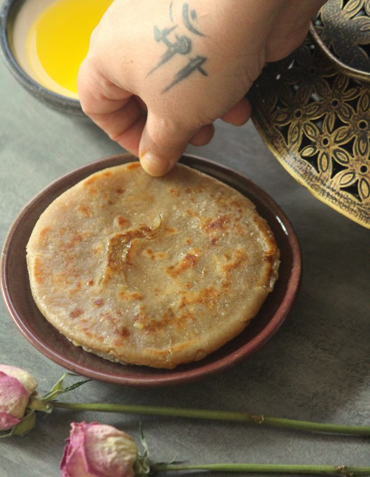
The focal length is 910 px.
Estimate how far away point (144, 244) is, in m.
0.54
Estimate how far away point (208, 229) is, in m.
0.55
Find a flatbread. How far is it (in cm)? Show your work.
Pixel: (150, 265)
Endpoints: (29, 265), (278, 265)
Size in the image = 278 - 29 = 249 px
Real size ≈ 14.5 cm
Distance = focal length · real size / size in the image = 910 · 14.5 / 249 = 53.0 cm
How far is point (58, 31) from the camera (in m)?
0.70
